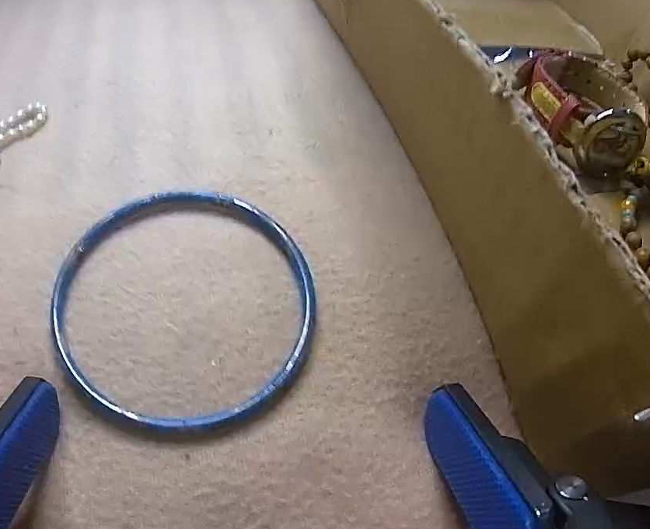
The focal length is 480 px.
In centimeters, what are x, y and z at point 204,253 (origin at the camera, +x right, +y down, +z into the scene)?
(-3.4, -0.3, 13.0)

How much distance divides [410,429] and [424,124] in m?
0.08

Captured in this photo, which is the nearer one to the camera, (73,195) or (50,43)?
(73,195)

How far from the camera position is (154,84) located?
0.545 feet

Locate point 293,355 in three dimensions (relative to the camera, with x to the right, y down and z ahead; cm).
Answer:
(-0.7, 2.3, 11.7)

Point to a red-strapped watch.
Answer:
[592, 112]

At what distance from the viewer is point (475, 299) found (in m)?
0.13

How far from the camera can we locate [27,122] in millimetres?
148

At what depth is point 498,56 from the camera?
193mm

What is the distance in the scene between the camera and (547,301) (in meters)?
0.09

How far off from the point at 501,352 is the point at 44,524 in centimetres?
12.4

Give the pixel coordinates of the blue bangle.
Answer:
(185,304)

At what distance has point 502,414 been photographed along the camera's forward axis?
119 mm

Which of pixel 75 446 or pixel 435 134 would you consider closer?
pixel 75 446

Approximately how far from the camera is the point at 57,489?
92 mm

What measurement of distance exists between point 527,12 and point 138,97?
213mm

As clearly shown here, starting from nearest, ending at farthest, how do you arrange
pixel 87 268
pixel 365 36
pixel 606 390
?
pixel 606 390
pixel 87 268
pixel 365 36

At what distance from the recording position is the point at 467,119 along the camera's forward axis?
104 mm

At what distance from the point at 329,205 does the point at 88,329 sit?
7.8cm
